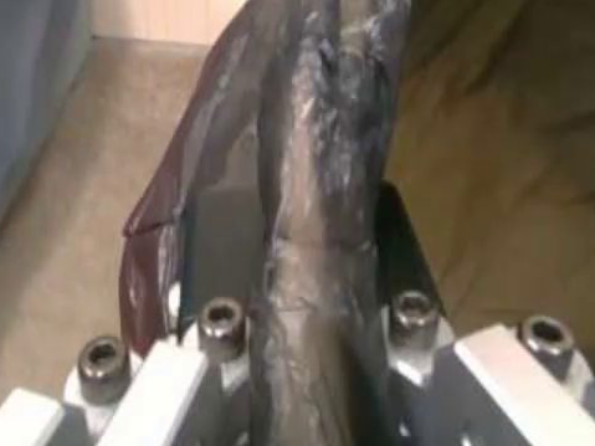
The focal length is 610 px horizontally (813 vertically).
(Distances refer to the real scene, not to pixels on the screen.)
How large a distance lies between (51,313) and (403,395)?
622 mm

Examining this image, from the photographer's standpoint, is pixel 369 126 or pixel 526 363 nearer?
pixel 526 363

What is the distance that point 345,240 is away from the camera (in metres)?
0.109

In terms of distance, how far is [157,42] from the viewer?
958mm

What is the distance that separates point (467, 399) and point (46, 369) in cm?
60.0

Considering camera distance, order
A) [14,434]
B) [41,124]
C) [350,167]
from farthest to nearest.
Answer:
[41,124]
[350,167]
[14,434]

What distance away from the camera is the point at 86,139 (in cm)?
82.5

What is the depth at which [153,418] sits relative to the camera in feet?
0.279

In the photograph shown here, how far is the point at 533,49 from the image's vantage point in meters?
0.213

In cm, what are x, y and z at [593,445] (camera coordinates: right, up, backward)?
(3.5, -2.0, -8.0)

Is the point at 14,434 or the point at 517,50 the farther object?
the point at 517,50

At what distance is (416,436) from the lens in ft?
0.347

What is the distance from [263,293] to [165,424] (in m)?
0.028

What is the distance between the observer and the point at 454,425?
0.097 metres

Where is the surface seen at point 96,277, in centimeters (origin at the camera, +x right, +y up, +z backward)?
(-23.0, -4.8, -68.7)

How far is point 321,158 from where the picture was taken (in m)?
0.111

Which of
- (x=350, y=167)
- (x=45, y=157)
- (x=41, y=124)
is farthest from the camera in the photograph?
(x=45, y=157)

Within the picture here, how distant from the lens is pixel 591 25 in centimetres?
20.6

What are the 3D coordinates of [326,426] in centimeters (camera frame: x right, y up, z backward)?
(0.4, -2.3, -9.6)

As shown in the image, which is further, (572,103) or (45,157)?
(45,157)

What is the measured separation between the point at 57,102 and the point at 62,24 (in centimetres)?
7.3

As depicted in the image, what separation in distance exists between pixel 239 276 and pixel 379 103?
3.6cm

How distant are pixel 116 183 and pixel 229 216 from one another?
2.260ft
